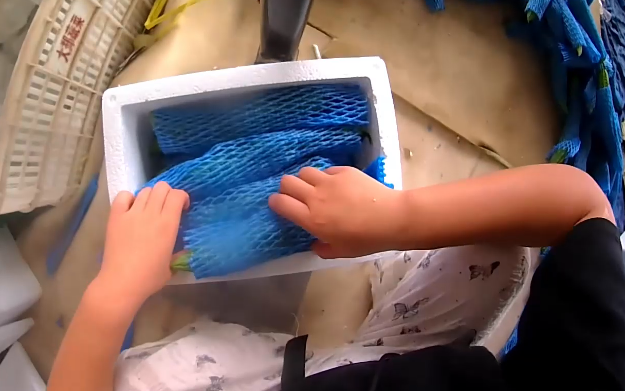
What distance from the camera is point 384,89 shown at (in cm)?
34.7

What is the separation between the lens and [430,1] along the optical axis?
1.877 ft

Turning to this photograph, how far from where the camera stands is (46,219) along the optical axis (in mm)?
471

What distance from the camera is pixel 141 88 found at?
29.6 centimetres

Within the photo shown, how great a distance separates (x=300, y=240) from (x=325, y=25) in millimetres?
449

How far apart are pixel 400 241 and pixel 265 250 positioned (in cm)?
13.4

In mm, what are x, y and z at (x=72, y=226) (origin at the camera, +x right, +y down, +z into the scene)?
(-442, 66, 465)

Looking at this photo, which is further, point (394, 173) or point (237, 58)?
point (237, 58)

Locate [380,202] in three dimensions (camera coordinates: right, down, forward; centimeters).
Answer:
(6.1, 0.6, 27.9)

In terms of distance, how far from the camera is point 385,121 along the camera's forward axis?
352 millimetres

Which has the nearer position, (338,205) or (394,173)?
(338,205)

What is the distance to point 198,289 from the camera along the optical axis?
21.20 inches

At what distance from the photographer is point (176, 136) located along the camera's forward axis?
34.1cm

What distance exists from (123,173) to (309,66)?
9.50 inches

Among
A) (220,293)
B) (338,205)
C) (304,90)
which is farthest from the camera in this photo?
(220,293)

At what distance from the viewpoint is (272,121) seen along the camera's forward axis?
0.348m

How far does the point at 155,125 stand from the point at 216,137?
81mm

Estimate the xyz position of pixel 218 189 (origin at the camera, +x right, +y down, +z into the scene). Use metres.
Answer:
(-0.104, -0.006, 0.339)

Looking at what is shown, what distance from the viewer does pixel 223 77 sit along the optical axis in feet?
1.025

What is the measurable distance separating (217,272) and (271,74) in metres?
0.216

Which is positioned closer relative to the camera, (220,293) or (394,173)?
(394,173)

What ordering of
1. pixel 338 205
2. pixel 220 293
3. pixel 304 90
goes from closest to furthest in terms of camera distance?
pixel 338 205 → pixel 304 90 → pixel 220 293

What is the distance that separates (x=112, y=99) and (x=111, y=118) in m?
0.023
